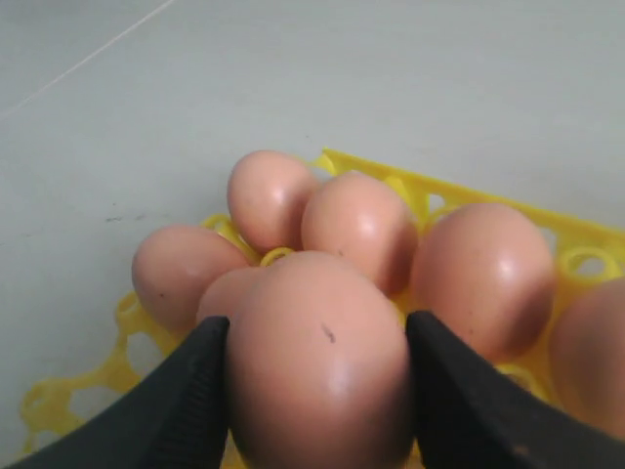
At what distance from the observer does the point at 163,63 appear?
1.714 ft

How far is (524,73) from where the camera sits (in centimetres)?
30.0

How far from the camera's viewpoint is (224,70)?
46.0 centimetres

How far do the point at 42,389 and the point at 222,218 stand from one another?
96 millimetres

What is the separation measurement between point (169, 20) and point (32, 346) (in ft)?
1.508

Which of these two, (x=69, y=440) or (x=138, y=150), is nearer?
(x=69, y=440)

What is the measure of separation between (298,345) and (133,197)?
0.298 metres

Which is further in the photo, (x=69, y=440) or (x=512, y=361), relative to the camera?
(x=512, y=361)

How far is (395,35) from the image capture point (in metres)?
0.390

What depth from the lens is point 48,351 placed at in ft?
0.918

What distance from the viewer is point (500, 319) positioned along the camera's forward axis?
0.134 metres

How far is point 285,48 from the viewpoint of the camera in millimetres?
445

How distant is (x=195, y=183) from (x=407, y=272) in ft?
0.709

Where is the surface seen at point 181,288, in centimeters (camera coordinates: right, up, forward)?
(-4.7, -2.6, 17.4)

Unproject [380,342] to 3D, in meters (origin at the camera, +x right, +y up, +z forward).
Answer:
(0.014, -0.026, 0.100)

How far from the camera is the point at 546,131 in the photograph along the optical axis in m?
0.261

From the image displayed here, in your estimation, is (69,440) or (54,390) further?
(54,390)

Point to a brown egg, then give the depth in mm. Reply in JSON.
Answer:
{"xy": [317, 375], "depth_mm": 93}
